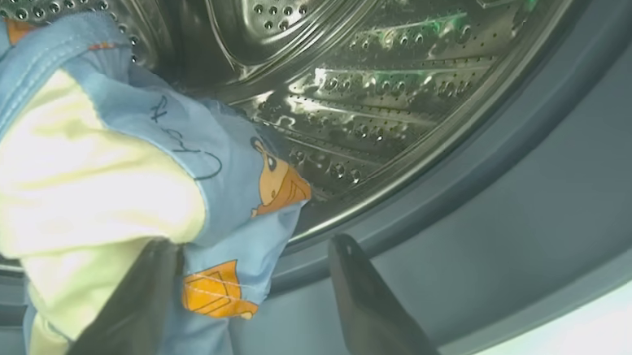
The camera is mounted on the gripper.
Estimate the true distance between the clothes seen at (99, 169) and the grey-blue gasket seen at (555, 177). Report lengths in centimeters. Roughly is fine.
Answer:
15 centimeters
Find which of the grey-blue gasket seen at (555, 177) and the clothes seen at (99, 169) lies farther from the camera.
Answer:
the grey-blue gasket
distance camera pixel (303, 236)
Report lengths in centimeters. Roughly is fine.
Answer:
21 centimeters
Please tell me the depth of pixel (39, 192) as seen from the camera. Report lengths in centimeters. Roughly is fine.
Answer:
11 centimeters
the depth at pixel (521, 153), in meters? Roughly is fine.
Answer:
0.15 meters
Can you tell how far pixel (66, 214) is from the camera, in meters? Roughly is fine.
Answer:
0.11 meters
